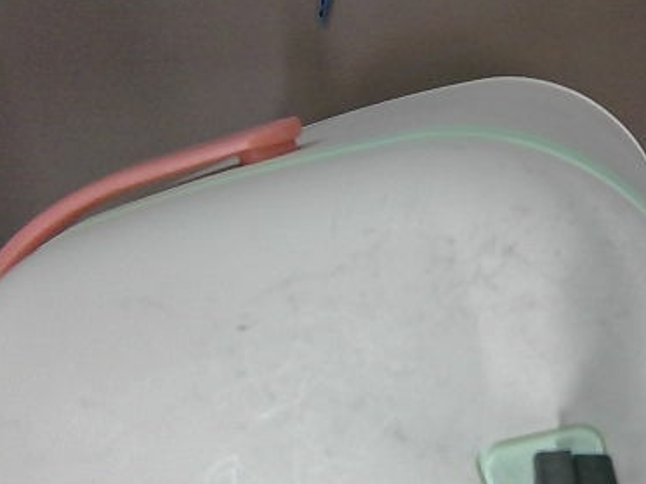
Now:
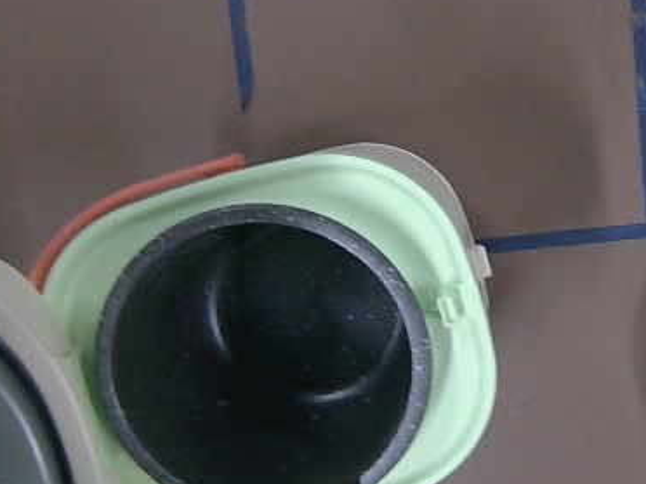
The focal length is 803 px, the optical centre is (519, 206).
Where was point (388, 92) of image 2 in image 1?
out of view
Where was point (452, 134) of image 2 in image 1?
[639, 60]
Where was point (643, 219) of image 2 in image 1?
out of view
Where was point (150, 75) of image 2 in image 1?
out of view
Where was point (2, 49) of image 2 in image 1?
out of view
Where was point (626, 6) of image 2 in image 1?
out of view
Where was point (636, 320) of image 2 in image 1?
out of view
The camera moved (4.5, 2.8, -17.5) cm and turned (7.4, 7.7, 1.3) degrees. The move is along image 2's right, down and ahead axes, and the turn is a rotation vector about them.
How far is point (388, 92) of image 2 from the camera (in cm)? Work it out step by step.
In image 1: out of view, so can't triangulate
Depth by eye ≈ 49.6 cm
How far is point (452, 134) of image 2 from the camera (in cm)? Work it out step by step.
In image 1: (639, 60)
Lens distortion: small
Corrected for the turn = (639, 60) rotated by (-7.4, -7.7, -1.3) degrees = (527, 165)
Disparity in x = 527 - 452 = 75 px
Pixels from centre = 527 - 519 = 8 px
Depth = (focal length * move right - pixels from centre * move ahead) / disparity = (803 * 4.5 - 8 * (-17.5)) / 75 = (3613.5 - (-140)) / 75 = 3753.5 / 75 = 50.0 cm
